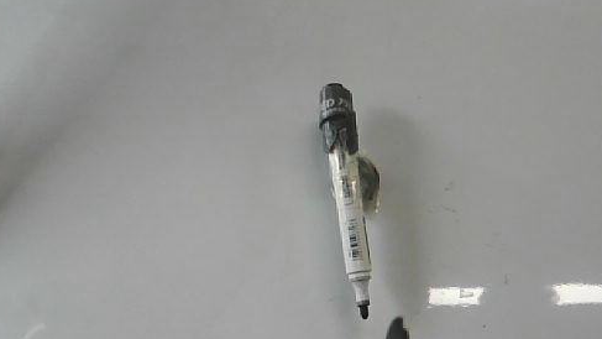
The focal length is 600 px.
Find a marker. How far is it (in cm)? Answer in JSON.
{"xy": [335, 147], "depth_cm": 30.4}
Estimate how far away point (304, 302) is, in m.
0.36
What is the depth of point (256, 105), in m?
0.38
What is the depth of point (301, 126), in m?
0.38
